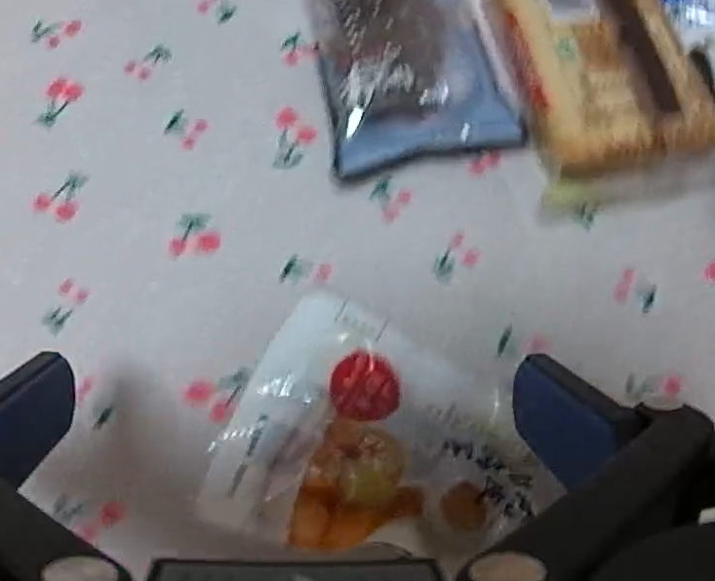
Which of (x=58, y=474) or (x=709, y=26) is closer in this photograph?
(x=58, y=474)

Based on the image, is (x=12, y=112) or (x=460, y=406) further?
(x=12, y=112)

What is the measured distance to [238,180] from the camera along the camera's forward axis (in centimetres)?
19.8

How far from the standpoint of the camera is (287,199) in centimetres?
19.7

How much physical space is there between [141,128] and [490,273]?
0.108 meters

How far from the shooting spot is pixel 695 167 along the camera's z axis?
0.675ft

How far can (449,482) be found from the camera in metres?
0.174

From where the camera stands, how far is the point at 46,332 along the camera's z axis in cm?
18.1

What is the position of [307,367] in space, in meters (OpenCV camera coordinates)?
(-0.012, 0.019, 0.182)

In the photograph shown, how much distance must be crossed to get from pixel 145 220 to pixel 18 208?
40 mm

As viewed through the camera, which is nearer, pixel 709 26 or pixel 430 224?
pixel 430 224

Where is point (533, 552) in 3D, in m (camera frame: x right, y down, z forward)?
(0.018, 0.027, 0.069)

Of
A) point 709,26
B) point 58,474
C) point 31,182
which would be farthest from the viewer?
point 709,26

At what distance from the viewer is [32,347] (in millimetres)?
180

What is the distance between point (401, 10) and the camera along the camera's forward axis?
0.662 ft

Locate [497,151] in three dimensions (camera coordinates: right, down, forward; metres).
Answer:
(0.041, -0.039, 0.204)

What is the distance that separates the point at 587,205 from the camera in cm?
20.0

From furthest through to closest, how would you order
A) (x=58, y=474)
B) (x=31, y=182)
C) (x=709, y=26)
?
(x=709, y=26)
(x=31, y=182)
(x=58, y=474)

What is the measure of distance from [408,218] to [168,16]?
103 mm

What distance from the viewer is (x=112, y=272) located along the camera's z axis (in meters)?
0.188

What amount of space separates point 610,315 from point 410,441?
0.064 m

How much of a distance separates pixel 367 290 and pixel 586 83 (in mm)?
85

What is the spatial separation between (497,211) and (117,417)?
4.55 inches
